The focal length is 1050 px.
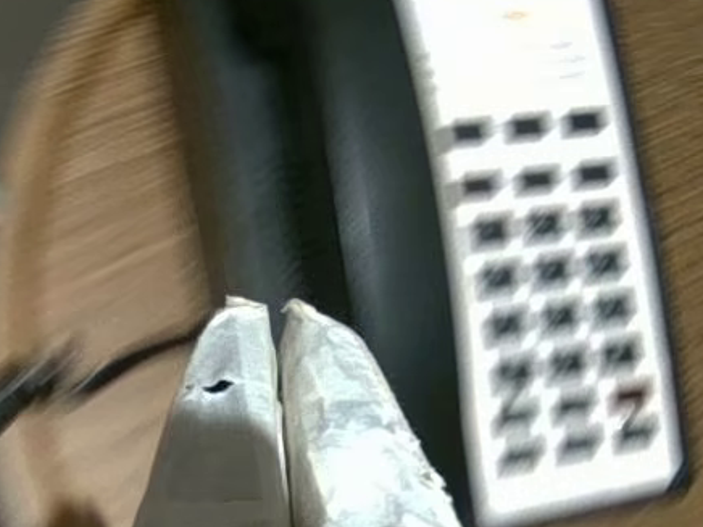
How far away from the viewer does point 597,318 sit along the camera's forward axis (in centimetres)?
34.8

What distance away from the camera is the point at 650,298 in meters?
0.356

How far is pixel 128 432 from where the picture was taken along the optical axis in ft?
1.038

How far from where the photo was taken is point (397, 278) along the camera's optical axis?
0.921 feet

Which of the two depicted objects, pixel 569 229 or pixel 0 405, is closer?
pixel 0 405

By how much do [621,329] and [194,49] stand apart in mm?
161

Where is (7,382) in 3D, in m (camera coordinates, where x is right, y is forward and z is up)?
(-0.101, 0.296, -0.034)

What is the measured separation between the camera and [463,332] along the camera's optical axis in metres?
0.327

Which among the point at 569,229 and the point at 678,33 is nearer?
the point at 569,229

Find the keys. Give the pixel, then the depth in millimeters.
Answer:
[560,295], 343 millimeters

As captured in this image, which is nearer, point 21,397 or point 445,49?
point 21,397

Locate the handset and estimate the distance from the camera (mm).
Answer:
[318, 136], 281 mm

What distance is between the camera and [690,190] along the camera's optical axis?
1.410ft

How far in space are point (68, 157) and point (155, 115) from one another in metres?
0.033

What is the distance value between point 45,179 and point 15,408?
7.6cm

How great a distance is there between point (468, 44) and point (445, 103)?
2.1 centimetres

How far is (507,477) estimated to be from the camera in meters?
0.328

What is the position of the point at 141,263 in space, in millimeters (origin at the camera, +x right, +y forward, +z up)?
(-68, 334, 0)

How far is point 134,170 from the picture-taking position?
0.341 metres
